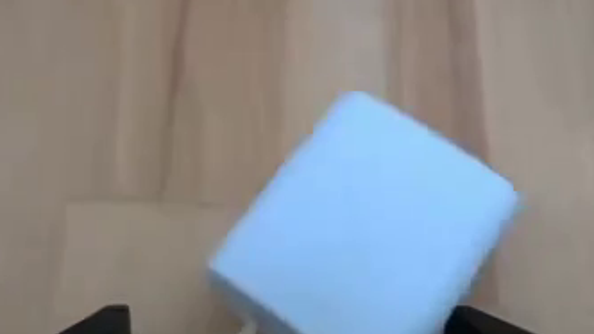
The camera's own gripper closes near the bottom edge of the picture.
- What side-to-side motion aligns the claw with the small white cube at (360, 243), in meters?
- 0.012 meters to the right
